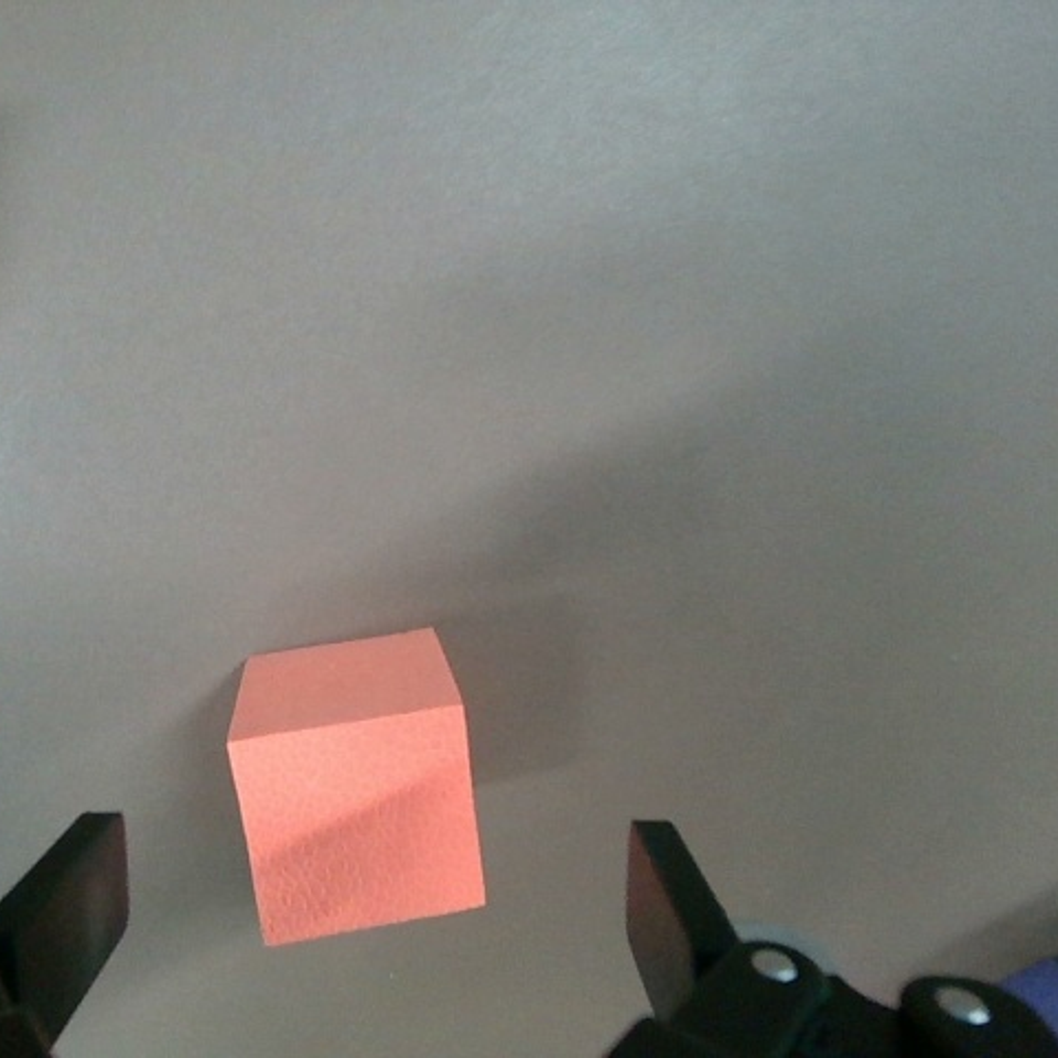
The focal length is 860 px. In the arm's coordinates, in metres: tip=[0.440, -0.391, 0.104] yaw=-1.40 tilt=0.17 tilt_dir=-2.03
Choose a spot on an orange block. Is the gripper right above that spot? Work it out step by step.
Orange block: at (360, 783)
Where the gripper would land: (363, 749)
Offset right in the image ≈ -0.002 m
Offset up in the image ≈ -0.009 m
Image right, in the arm's axes = (cos(yaw), sin(yaw)) = (cos(-1.40), sin(-1.40)) = (0.170, -0.985)
Image up, in the arm's axes = (-sin(yaw), cos(yaw)) = (0.985, 0.170)
Move = offset right * image right + offset up * image up = -0.002 * (0.170, -0.985) + (-0.009) * (0.985, 0.170) = (-0.009, 0.000) m
Goal = tip + move = (0.440, -0.391) + (-0.009, 0.000) = (0.431, -0.391) m
Length of the move = sqrt((-0.009)^2 + 0.000^2) = 0.009 m
Lined up (within 0.02 m)? 0.009 < 0.02, so yes
